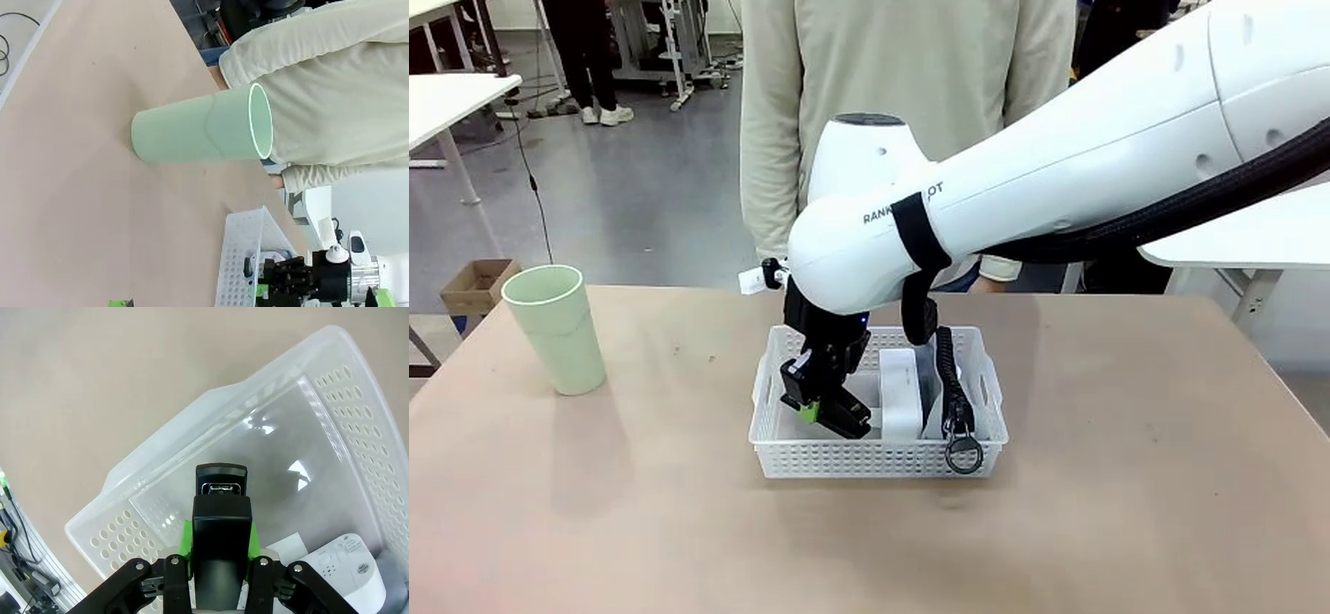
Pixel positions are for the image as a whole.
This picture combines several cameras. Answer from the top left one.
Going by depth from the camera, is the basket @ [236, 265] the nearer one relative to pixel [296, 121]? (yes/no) yes
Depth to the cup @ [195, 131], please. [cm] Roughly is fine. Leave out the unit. 47
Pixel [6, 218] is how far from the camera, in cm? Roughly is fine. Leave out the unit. 33
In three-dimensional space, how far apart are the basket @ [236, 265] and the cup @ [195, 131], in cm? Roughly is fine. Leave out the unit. 32
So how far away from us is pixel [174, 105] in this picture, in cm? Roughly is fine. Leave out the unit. 50
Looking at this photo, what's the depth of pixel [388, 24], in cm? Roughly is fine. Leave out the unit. 74
